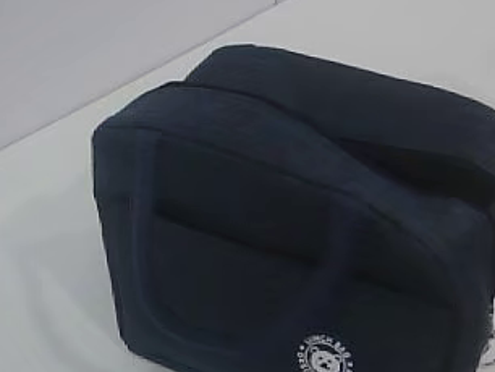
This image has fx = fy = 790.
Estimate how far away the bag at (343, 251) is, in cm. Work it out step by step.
True size ≈ 21.5 cm
Opposite edges: (93, 171), (494, 299)
Size in pixels = √((494 − 93)² + (299 − 171)²) = 421 px
Distance = focal length × true size / size in pixels = 790 × 21.5 / 421 = 40.3 cm
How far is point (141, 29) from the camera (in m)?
0.72
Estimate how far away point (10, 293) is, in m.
0.58
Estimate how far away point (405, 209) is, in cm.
35.5
